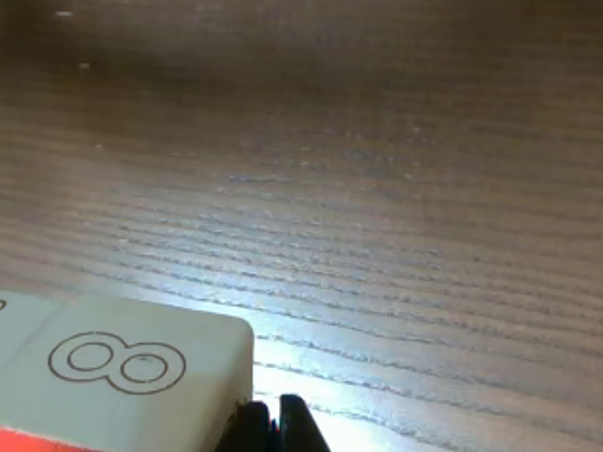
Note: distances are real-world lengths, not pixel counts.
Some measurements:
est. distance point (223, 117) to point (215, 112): 0.3 centimeters.
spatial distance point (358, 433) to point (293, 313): 4.3 centimeters.
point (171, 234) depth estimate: 19.5 centimeters.
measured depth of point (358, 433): 19.7 centimeters.
